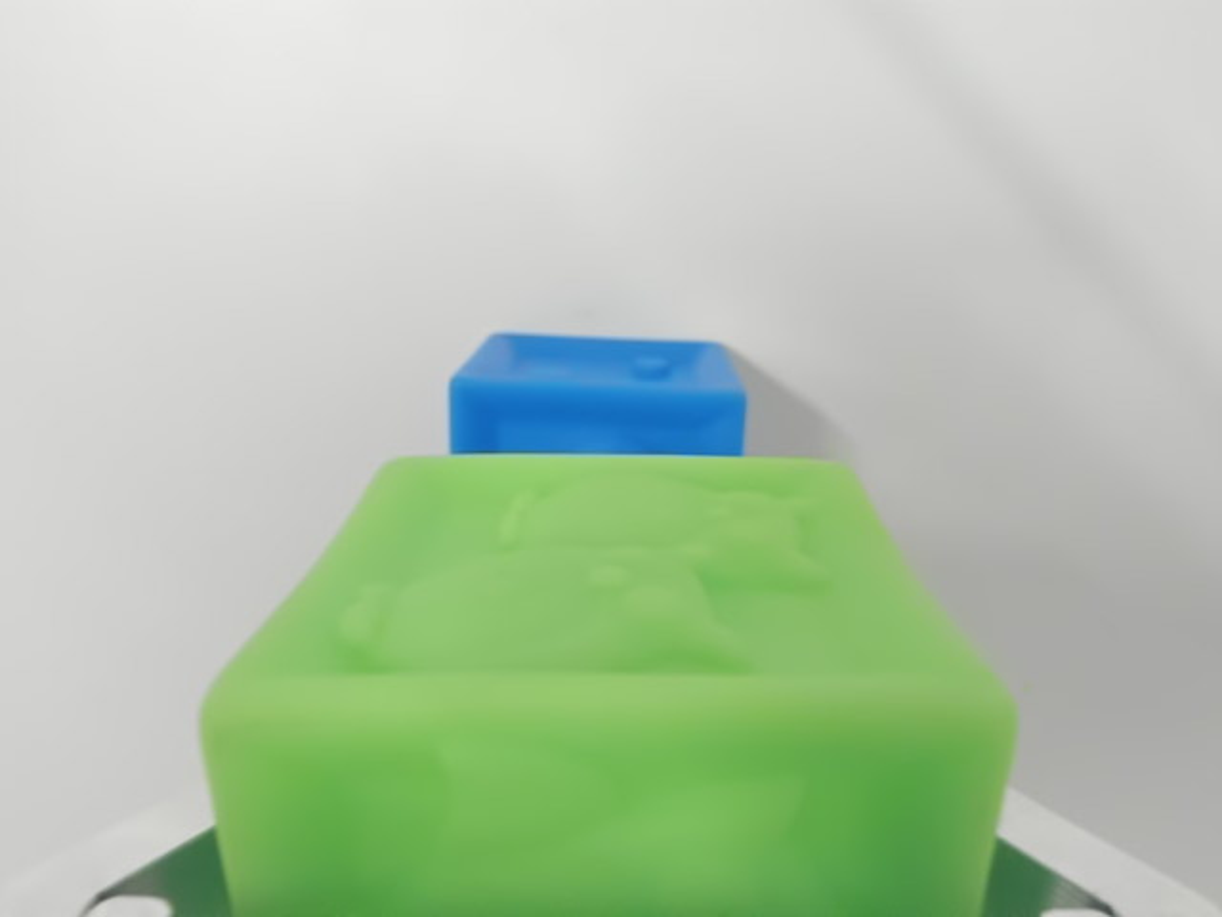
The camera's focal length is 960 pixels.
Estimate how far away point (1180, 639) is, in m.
0.24
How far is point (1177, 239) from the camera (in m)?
0.21
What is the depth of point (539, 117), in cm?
20.6
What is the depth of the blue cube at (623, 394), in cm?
17.3
